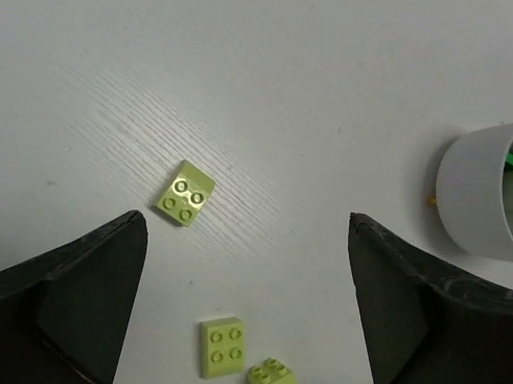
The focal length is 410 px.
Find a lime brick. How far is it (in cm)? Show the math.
Position in the image: (223, 336)
Opposite edges: (222, 318), (223, 375)
Size in the image = √((223 - 222)² + (375 - 318)²) = 57 px
Actual size ≈ 4.5 cm
Distance = focal length × actual size / size in the image = 410 × 4.5 / 57 = 32.4 cm
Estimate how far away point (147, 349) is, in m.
0.33
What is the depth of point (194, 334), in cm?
34.3
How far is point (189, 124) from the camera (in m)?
0.35
